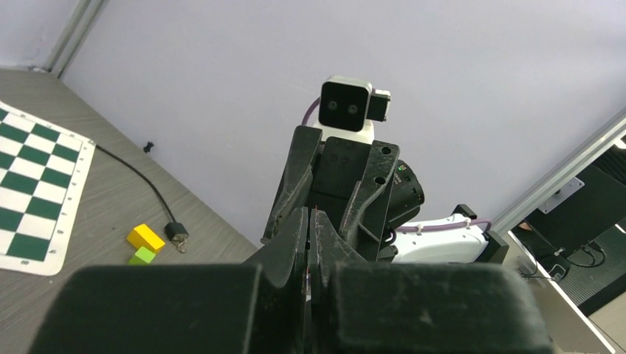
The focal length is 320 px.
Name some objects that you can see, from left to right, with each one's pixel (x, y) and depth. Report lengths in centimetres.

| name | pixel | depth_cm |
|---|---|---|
| green and white chessboard | [44, 166] | 50.5 |
| yellow block | [142, 235] | 50.6 |
| green cube | [143, 256] | 47.8 |
| black cable with connector | [176, 233] | 57.7 |

